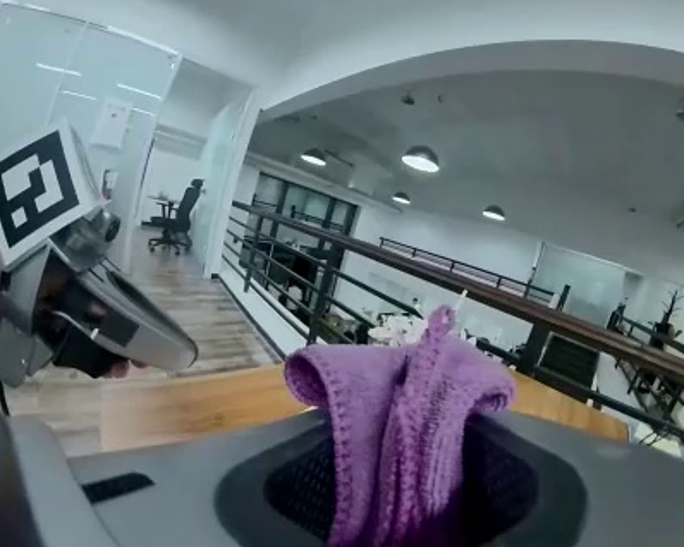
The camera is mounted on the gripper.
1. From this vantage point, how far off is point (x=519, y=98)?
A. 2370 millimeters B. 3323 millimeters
A. 2370 millimeters
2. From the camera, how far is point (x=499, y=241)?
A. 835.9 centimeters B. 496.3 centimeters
B. 496.3 centimeters
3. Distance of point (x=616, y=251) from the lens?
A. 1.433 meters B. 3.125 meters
B. 3.125 meters
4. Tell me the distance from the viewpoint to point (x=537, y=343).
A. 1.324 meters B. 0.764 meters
B. 0.764 meters
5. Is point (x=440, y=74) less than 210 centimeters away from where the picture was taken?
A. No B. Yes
B. Yes
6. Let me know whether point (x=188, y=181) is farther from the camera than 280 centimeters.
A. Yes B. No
A. Yes
